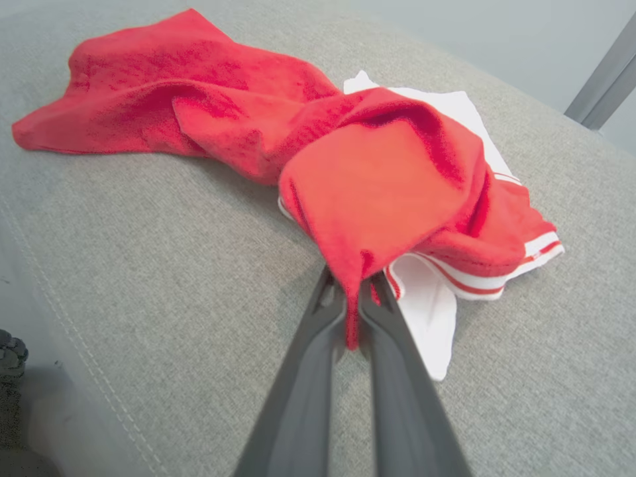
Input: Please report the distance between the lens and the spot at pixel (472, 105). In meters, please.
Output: Around 0.303 meters.
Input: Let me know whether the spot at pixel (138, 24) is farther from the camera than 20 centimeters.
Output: Yes
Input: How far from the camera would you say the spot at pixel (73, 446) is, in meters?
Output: Approximately 0.163 meters.
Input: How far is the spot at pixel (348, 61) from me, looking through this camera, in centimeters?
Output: It's about 32.9 centimeters away.
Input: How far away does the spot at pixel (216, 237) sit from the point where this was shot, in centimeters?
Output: The spot at pixel (216, 237) sits about 21.1 centimeters away.
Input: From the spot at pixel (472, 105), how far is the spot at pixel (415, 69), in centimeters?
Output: They're about 7.6 centimeters apart.
